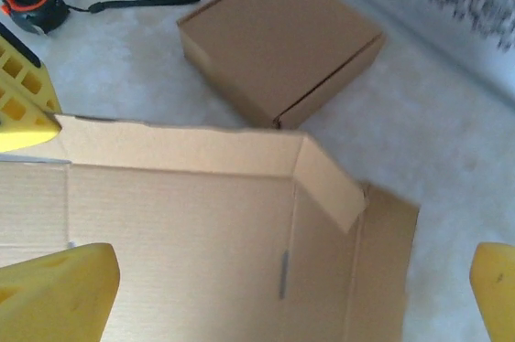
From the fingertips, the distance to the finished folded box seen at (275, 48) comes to 284 mm.
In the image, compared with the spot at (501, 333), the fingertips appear higher.
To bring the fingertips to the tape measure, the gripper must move 276 mm left, 26 mm up and 334 mm forward.
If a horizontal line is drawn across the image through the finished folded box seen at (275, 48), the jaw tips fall below it.
